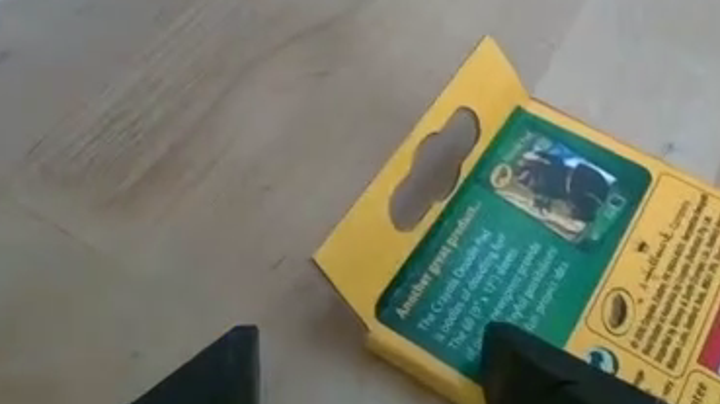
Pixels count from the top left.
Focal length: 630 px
Does the hand's line of travel pass the box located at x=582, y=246 at a distance of 32 mm or less? Reply YES or NO. -> NO
How far does the hand need to go straight ahead to be even with the box? Roughly is fine. Answer in a sentence. -> Along where the gripper points, the separation between its tips and the box is 25 mm.
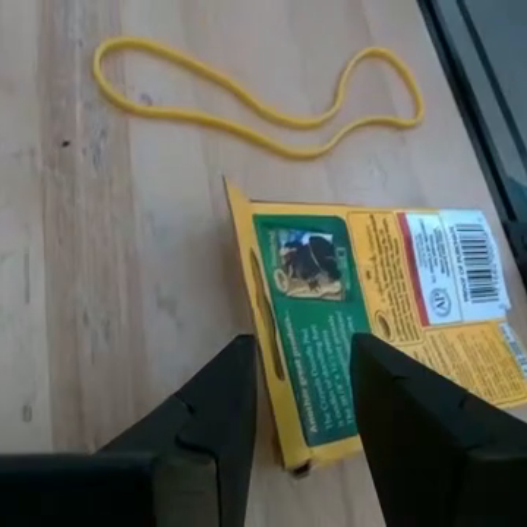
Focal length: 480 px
Does the hand's line of travel pass the box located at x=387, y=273 at a distance of 20 mm or less? Reply YES or NO. -> NO
How far does the hand need to go straight ahead to be even with the box? Roughly is fine. Answer in a sentence. -> Along where the gripper points, the separation between its tips and the box is 40 mm.
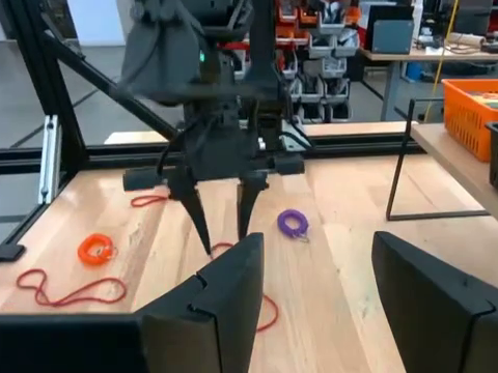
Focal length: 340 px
How far does the hand need to go straight ahead to be even with the orange bin located at x=468, y=114? Roughly is fine. Answer in a sentence. -> Along where the gripper points, the separation between its tips and the orange bin located at x=468, y=114 is 244 mm.
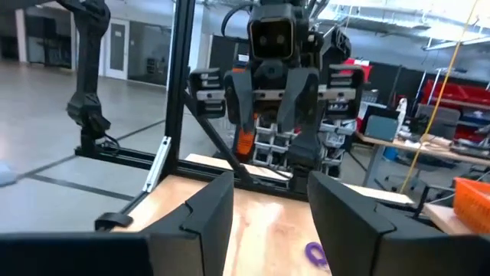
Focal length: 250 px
How far does the hand need to go straight ahead to be even with the orange bin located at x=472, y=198? Roughly is fine. Answer in a sentence. -> Along where the gripper points, the separation between its tips and the orange bin is 203 mm.
